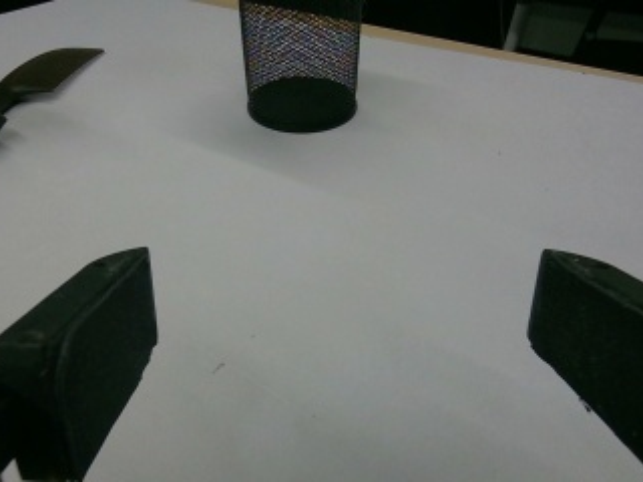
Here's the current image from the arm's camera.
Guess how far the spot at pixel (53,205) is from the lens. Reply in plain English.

It's about 240 mm away.

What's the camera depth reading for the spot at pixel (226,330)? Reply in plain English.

Approximately 183 mm.

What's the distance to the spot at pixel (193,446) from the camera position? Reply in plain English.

That's 147 mm.

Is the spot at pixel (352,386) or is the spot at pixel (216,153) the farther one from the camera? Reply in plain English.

I'd go with the spot at pixel (216,153).

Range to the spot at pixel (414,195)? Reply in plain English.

Somewhere near 254 mm.

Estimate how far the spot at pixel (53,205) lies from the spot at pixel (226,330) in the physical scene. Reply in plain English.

My estimate is 138 mm.

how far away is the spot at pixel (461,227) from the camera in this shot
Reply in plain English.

Roughly 234 mm from the viewpoint.

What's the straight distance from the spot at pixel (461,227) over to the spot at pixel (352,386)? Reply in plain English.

Just about 111 mm.

